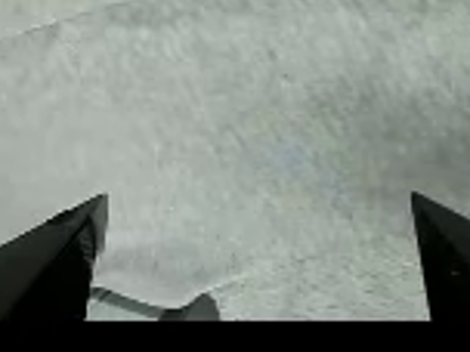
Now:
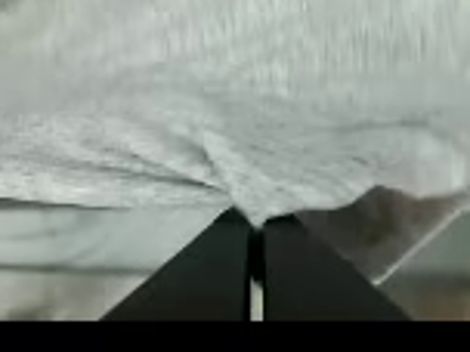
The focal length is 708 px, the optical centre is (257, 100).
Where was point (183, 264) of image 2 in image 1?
on the gripper
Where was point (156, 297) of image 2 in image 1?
on the gripper
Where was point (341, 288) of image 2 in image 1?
on the gripper
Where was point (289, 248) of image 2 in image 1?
on the gripper
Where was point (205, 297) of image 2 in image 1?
on the gripper
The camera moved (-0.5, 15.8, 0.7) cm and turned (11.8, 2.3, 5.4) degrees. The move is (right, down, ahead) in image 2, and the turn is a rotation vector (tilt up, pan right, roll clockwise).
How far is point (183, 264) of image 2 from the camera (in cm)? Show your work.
Match in image 1: it moves with the camera, so can't triangulate
Depth ≈ 14.7 cm
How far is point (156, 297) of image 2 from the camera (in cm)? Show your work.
Match in image 1: it moves with the camera, so can't triangulate
Depth ≈ 13.2 cm
